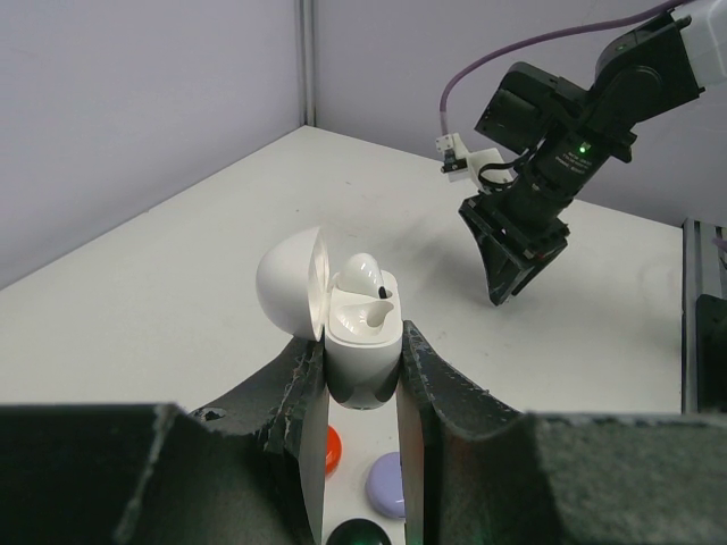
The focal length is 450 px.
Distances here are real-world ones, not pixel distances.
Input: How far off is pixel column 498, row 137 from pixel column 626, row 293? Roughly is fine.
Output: ~0.29 meters
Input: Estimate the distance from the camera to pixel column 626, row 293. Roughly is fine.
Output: ~0.55 meters
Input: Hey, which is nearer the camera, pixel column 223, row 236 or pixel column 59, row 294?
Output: pixel column 59, row 294
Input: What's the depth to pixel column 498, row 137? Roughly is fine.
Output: ~0.42 meters
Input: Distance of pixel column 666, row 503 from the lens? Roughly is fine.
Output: ~0.03 meters
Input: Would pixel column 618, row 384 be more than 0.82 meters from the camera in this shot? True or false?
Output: false
